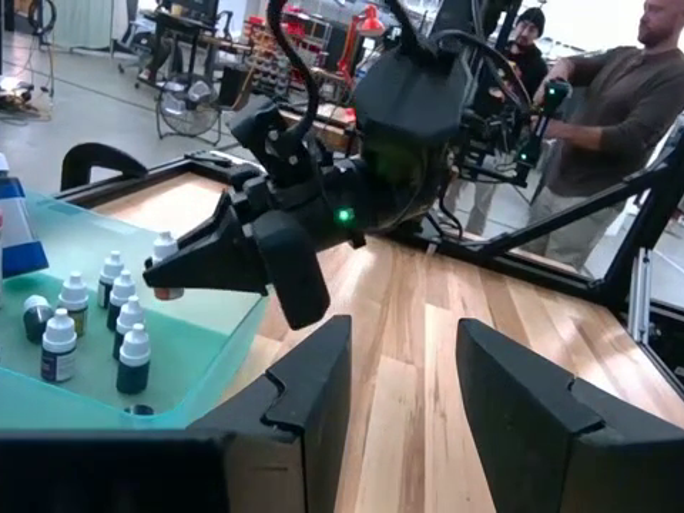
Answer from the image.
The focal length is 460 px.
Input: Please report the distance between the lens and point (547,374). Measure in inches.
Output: about 2.9 in
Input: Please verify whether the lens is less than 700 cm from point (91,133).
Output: yes
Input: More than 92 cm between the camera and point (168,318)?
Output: no
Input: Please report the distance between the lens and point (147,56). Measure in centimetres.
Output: about 459.2 cm
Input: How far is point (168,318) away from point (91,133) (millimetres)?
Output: about 3788 mm
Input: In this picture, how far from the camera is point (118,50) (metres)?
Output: about 4.800 m
